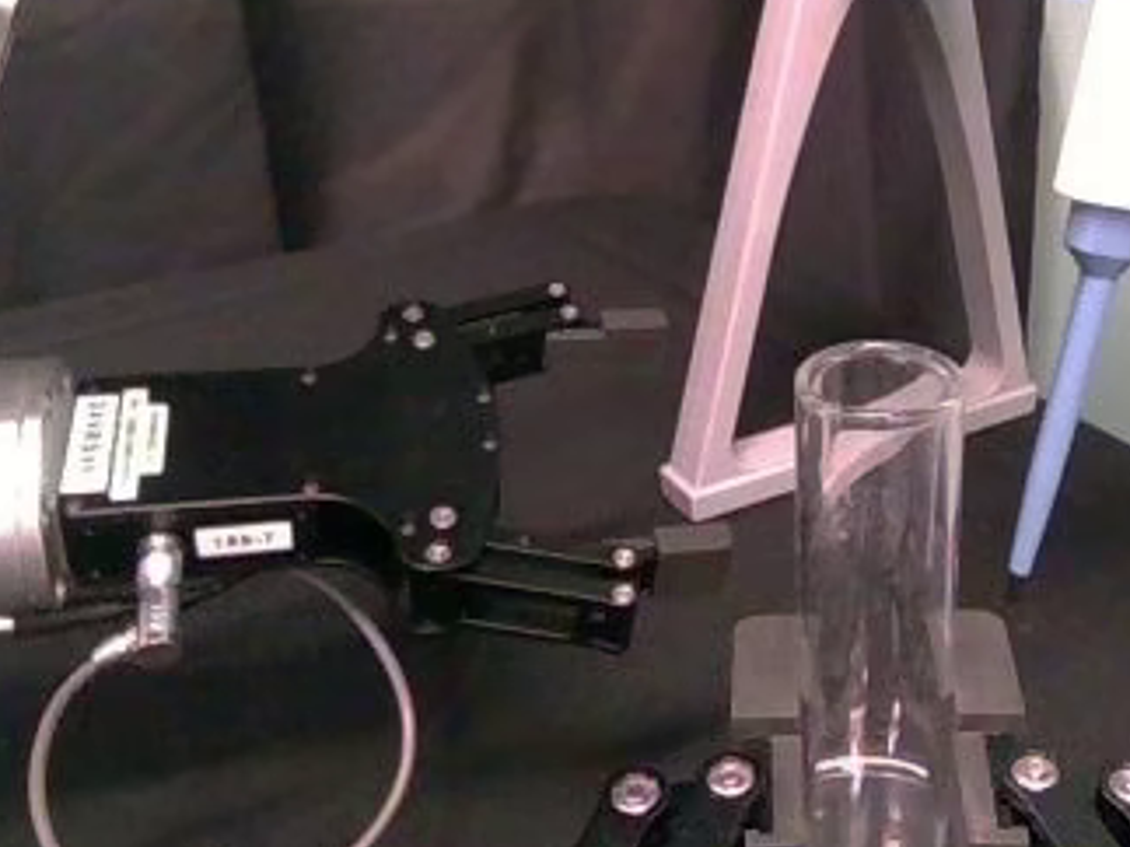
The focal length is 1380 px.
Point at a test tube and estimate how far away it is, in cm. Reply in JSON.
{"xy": [879, 547], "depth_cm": 14.0}
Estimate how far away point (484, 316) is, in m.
0.373
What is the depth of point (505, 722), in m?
0.406
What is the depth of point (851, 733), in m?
0.144
